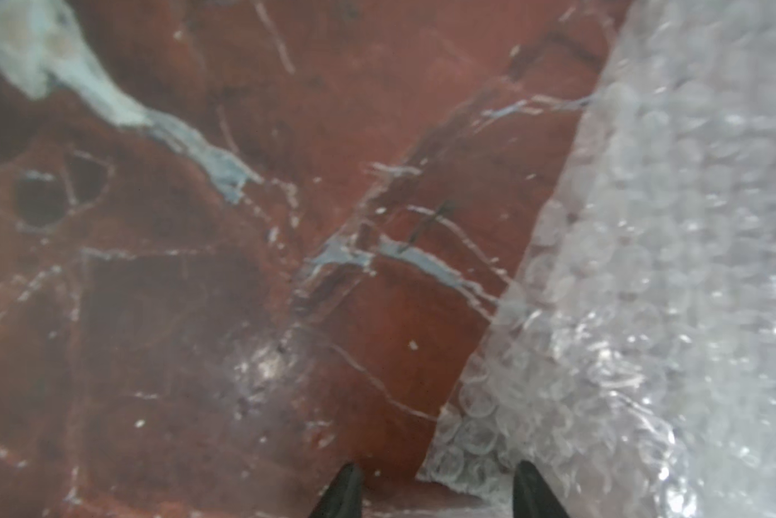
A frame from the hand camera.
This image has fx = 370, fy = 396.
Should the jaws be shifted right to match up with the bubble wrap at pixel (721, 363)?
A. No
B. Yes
B

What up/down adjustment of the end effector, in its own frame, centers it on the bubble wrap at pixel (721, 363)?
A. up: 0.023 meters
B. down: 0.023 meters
A

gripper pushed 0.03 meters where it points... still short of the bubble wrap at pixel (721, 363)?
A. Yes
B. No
B

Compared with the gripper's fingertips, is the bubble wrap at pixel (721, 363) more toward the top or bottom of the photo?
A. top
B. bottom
A

